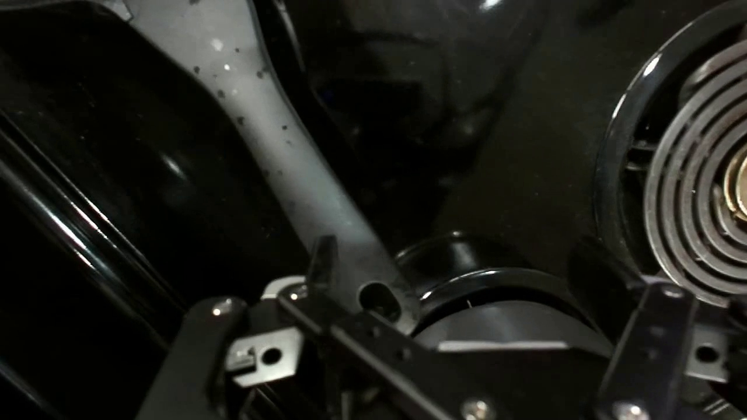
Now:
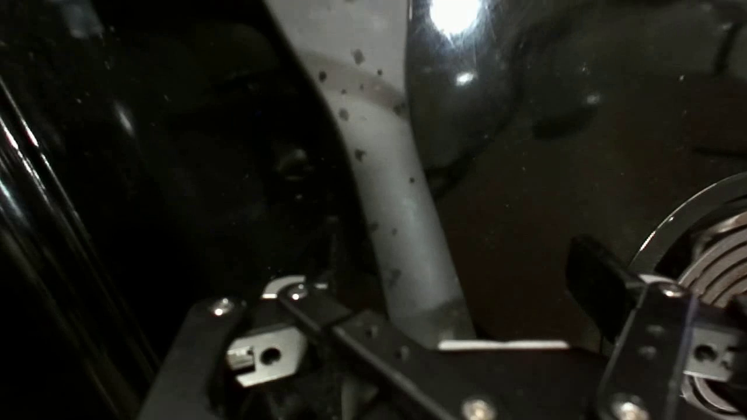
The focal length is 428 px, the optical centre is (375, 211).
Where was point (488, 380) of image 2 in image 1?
on the gripper
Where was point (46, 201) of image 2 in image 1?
[85, 218]
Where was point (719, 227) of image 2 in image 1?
[694, 77]
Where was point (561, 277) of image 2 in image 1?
[529, 173]
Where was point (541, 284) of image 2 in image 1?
[510, 185]
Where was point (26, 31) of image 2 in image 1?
[30, 100]
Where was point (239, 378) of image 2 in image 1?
on the gripper
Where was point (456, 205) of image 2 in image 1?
[402, 135]
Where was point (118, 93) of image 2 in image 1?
[105, 124]
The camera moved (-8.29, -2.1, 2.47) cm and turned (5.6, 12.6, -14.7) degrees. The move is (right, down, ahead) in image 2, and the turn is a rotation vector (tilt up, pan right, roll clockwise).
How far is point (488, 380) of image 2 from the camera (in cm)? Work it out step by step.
Match in image 1: it moves with the camera, so can't triangulate
Estimated depth ≈ 8.7 cm
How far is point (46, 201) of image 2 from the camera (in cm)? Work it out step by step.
Match in image 1: (85, 218)
Lens distortion: small
Without the rotation = (85, 218) rotated by (-5.6, -12.6, 14.7) degrees = (-73, 163)
Parallax in x = -73 - 46 = -119 px
Pixels from centre = -73 - 375 = -448 px
Depth = (focal length · move right - pixels from centre · move ahead) / parallax = (428 · (-8.29) - (-448) · 2.47) / (-119) = (-3548.12 - (-1106.56)) / (-119) = -2441.56 / (-119) = 20.5 cm
